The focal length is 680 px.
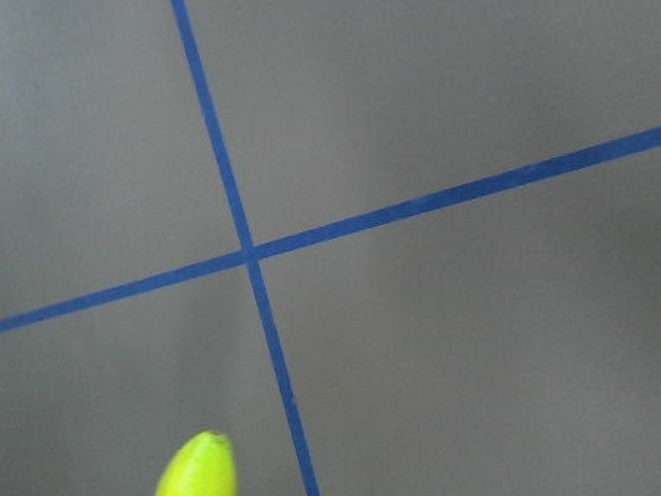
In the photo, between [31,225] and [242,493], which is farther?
[31,225]

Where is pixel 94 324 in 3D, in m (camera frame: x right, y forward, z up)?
(-0.184, 0.526, -0.060)

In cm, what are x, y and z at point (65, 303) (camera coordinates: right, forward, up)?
(-21.1, 53.6, -4.5)

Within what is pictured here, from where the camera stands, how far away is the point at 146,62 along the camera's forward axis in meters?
0.477

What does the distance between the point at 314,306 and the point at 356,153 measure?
0.346 ft

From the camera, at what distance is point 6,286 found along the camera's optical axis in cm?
55.6

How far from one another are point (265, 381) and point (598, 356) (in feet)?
0.705

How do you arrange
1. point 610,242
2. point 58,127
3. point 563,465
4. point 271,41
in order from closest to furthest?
point 610,242 → point 563,465 → point 271,41 → point 58,127

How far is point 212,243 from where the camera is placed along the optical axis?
47.6 centimetres

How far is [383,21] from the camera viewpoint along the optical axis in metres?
0.411

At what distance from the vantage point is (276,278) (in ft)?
1.513

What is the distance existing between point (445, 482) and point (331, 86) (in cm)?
25.9

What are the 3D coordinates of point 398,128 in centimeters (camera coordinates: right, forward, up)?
(4.1, 41.6, 7.3)

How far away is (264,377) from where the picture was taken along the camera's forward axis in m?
0.474

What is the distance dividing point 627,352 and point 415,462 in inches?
5.76

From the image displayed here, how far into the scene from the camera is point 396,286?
16.92 inches

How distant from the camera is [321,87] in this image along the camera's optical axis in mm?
431

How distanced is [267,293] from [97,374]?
16.8cm

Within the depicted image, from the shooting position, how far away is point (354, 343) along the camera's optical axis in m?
0.446

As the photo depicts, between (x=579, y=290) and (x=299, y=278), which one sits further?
(x=299, y=278)

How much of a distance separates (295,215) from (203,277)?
8.6cm

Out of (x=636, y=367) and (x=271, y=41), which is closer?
(x=636, y=367)

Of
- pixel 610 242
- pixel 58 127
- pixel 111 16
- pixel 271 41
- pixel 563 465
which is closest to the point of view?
pixel 610 242
